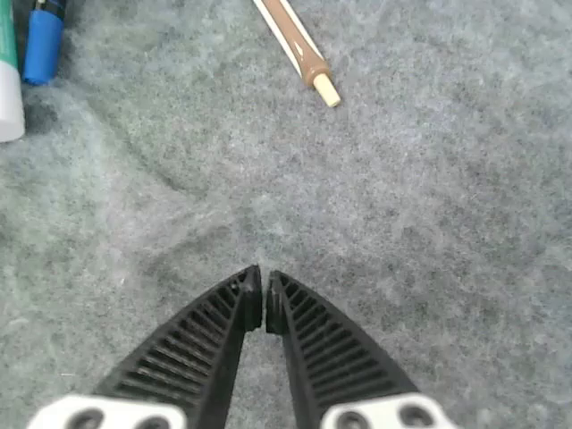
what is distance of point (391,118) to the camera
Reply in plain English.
It's about 16.2 centimeters away.
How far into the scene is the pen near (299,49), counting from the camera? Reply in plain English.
Approximately 15.8 centimeters.
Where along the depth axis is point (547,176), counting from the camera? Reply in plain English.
I'd estimate 16.3 centimeters.
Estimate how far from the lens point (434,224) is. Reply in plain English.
Looks like 15.6 centimeters.
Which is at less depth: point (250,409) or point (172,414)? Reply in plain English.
Point (172,414) is the nearer one.
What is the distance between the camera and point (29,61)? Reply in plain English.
Point (29,61) sits about 14.3 centimeters away.
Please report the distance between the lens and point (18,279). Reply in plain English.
Close to 13.9 centimeters.
